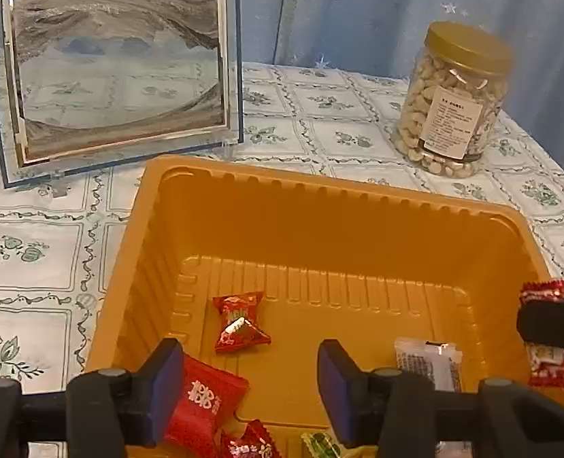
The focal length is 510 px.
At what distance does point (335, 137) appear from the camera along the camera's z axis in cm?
52.5

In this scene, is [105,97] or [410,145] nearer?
[105,97]

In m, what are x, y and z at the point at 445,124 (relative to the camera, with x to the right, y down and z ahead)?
(0.160, -0.102, 0.472)

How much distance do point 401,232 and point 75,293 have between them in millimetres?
222

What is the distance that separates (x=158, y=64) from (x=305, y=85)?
0.861 ft

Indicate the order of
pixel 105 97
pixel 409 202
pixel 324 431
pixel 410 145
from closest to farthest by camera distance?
pixel 324 431
pixel 409 202
pixel 105 97
pixel 410 145

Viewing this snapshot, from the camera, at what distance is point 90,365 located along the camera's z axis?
0.207m

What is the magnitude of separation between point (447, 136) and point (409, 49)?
292 mm

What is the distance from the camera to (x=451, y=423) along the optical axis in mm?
92

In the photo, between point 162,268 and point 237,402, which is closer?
point 237,402

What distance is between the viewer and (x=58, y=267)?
0.316 m

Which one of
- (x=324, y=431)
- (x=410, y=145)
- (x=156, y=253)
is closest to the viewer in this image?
(x=324, y=431)

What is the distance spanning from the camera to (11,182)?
0.353m

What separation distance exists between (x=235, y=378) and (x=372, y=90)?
475 mm

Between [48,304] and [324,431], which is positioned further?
[48,304]

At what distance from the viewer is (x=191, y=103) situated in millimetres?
421

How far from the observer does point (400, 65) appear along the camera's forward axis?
0.725 metres

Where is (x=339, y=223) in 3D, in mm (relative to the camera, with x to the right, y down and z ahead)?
(39, -4, 344)

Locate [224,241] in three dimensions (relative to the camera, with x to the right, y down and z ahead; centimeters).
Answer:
(-3.9, 0.8, 34.6)

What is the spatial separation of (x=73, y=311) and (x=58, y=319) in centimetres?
1.1

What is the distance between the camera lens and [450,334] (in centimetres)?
34.1

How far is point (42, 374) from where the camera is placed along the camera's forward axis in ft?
0.858

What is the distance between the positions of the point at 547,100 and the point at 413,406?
3.184 ft
